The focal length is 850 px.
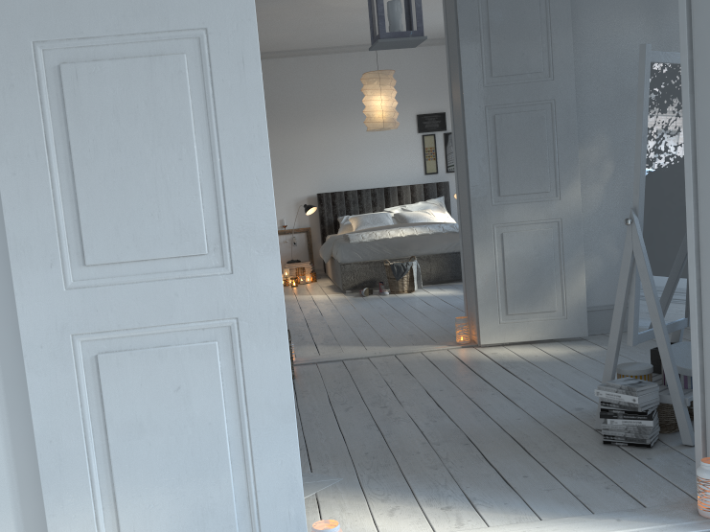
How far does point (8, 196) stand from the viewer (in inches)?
81.2

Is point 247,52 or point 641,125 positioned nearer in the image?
point 247,52

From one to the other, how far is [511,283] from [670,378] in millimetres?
2142

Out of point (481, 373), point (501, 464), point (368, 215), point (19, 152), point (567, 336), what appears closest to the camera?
point (19, 152)

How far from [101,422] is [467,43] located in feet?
12.3

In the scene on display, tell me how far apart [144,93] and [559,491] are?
1850 mm

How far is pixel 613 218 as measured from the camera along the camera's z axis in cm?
548

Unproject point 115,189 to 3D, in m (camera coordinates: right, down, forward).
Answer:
(-0.59, -0.19, 2.09)

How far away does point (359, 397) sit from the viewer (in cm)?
437

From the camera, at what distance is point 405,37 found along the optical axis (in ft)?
12.8

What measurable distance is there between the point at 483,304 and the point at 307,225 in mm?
5730

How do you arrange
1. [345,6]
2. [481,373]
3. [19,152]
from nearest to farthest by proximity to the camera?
[19,152], [481,373], [345,6]

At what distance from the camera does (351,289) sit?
28.7 feet

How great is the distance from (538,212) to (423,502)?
283 cm

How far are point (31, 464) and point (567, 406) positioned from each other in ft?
8.12

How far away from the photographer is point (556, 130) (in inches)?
206

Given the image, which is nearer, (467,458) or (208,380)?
(208,380)

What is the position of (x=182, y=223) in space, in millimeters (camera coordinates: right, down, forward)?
(-432, -105, 2118)

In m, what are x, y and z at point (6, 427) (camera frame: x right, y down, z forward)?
(-0.91, 0.42, 2.18)

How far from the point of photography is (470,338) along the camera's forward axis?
562cm

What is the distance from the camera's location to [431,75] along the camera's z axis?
10876 mm

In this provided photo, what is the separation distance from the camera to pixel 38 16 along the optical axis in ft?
6.70
